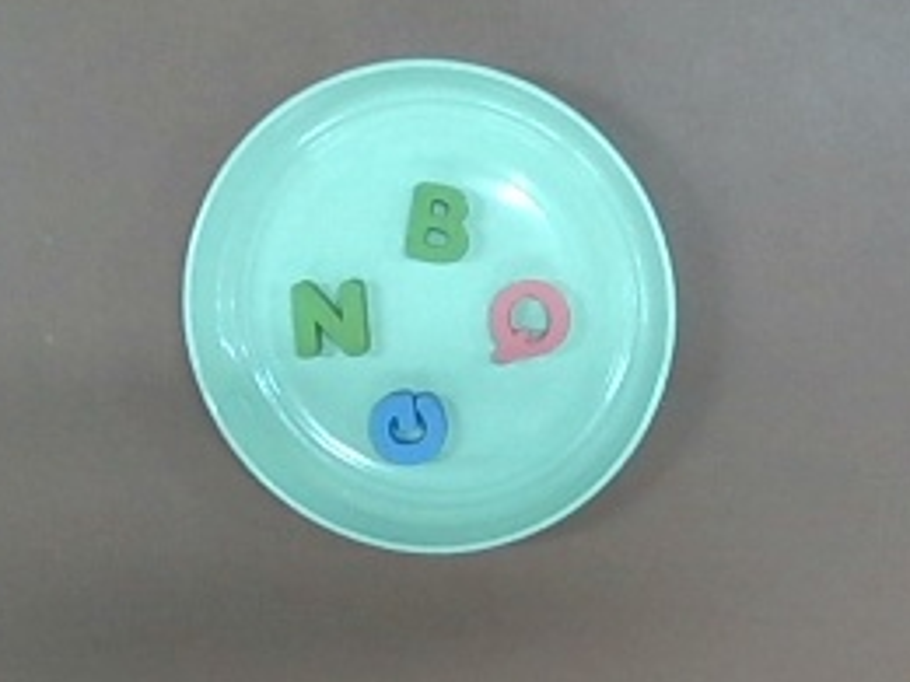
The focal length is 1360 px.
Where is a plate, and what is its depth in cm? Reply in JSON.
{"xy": [432, 285], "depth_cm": 56.4}
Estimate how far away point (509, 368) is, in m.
0.57
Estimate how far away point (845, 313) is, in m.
0.56
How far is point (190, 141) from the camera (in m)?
0.56
